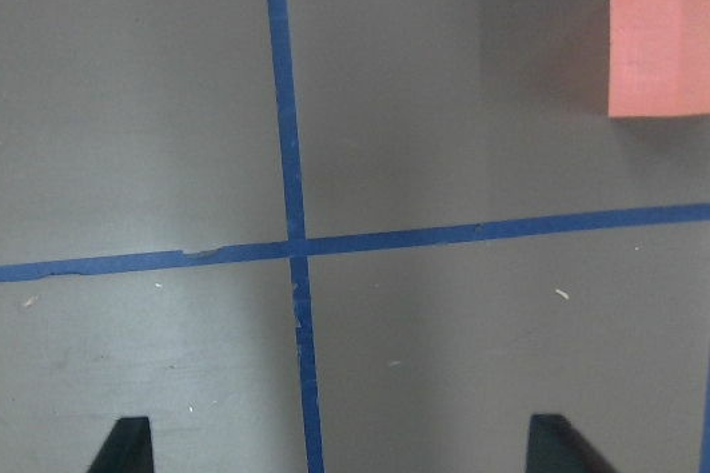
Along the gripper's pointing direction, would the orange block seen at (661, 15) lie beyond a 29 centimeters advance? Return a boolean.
False
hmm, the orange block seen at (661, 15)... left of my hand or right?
right
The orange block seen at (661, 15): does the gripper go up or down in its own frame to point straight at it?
Up
